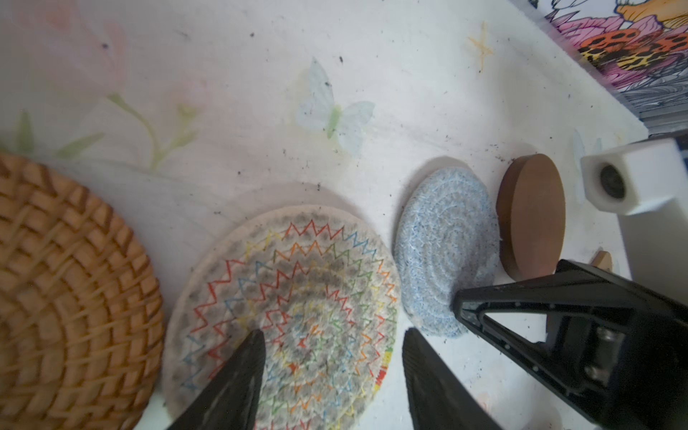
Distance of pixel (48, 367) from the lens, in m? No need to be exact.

0.07m

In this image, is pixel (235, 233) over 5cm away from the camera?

yep

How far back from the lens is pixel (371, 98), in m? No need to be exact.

0.13m

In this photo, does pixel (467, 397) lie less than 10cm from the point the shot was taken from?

yep

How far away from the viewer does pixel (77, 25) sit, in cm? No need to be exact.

7cm

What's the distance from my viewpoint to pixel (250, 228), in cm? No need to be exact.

10cm

